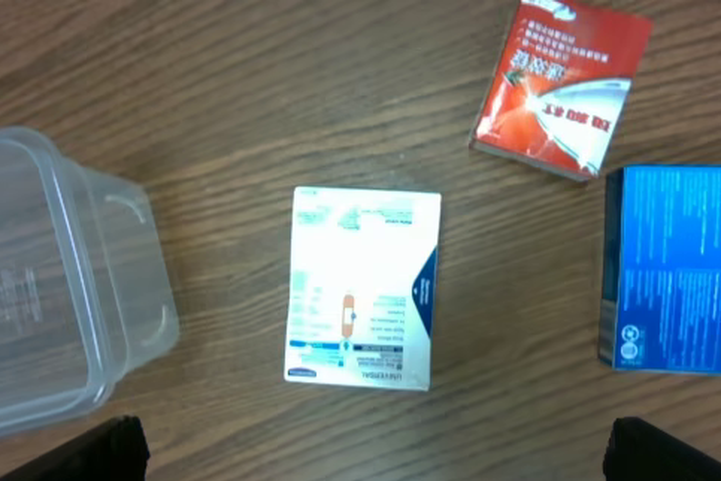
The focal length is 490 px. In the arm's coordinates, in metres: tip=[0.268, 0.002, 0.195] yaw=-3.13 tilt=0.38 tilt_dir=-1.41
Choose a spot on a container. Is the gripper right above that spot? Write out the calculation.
Container: pixel (36, 314)
Spot straight below the gripper: (388, 316)
Gap right in the image ≈ -0.235 m
Gap up in the image ≈ -0.010 m
Image right, in the arm's axes = (cos(yaw), sin(yaw)) = (cos(-3.13), sin(-3.13)) = (-1.000, -0.012)
Image up, in the arm's axes = (-sin(yaw), cos(yaw)) = (0.012, -1.000)
Move = gap right × image right + gap up × image up = -0.235 × (-1.000, -0.012) + (-0.010) × (0.012, -1.000) = (0.235, 0.013) m
New position = tip + move = (0.268, 0.002) + (0.235, 0.013) = (0.503, 0.015) m
Distance to move = √(0.235² + 0.013²) = 0.235 m
Lined up (within 0.02 m)? 0.235 ≥ 0.02, so no
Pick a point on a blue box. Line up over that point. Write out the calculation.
Blue box: pixel (693, 215)
Spot straight below the gripper: (388, 316)
Gap right in the image ≈ 0.163 m
Gap up in the image ≈ 0.055 m
Image right, in the arm's axes = (cos(yaw), sin(yaw)) = (cos(-3.13), sin(-3.13)) = (-1.000, -0.012)
Image up, in the arm's axes = (-sin(yaw), cos(yaw)) = (0.012, -1.000)
Move = gap right × image right + gap up × image up = 0.163 × (-1.000, -0.012) + 0.055 × (0.012, -1.000) = (-0.162, -0.057) m
New position = tip + move = (0.268, 0.002) + (-0.162, -0.057) = (0.106, -0.055) m
Distance to move = √((-0.162)² + (-0.057)²) = 0.172 m
Already lined up (within 0.02 m)? 0.172 ≥ 0.02, so no
